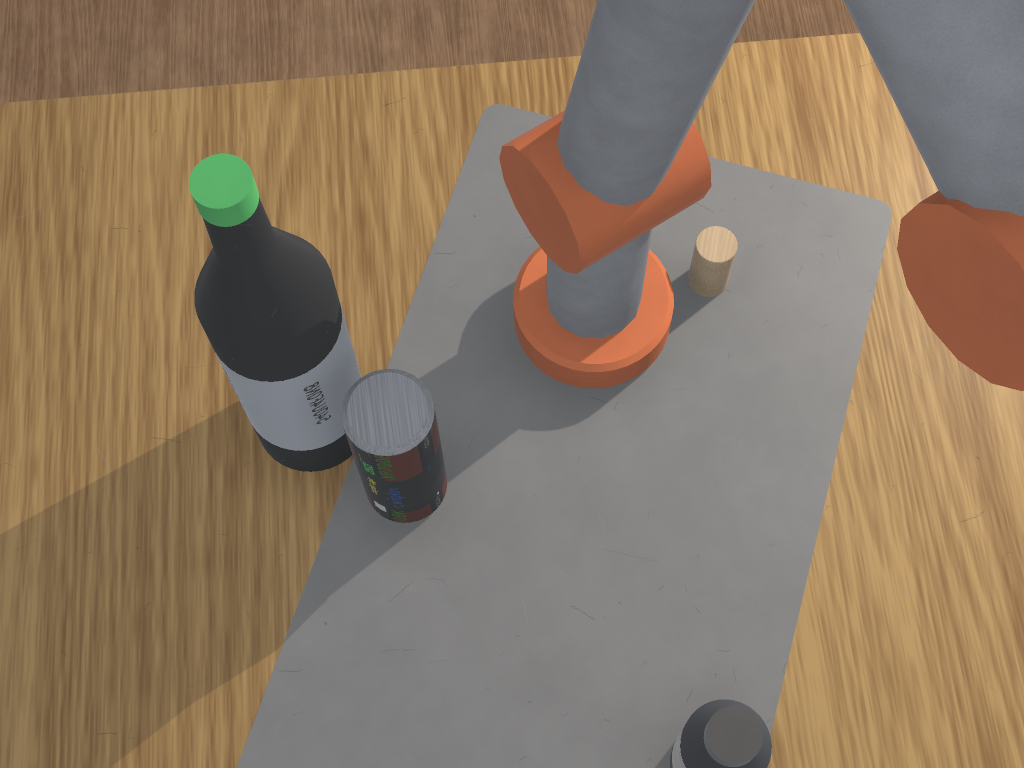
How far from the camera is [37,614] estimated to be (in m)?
0.89

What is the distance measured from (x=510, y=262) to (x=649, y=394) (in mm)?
137

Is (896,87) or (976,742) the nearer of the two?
(896,87)

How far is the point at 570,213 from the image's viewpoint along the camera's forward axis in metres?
0.74

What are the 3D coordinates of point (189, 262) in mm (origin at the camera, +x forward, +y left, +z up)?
(983, 226, 85)

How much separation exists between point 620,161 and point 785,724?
0.37 m

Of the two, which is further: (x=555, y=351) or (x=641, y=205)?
(x=555, y=351)

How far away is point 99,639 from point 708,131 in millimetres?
546

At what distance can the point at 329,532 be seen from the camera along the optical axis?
0.90 metres

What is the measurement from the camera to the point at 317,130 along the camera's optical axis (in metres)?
1.02

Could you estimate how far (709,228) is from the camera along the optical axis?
3.050ft

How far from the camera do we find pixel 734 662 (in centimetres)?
86.7

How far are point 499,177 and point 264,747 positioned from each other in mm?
424

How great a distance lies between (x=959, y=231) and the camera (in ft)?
1.67

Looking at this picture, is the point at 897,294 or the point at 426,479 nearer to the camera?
the point at 426,479

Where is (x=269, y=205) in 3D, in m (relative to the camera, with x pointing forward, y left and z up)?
(1.000, 0.173, 0.127)

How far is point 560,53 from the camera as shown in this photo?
82.37 inches
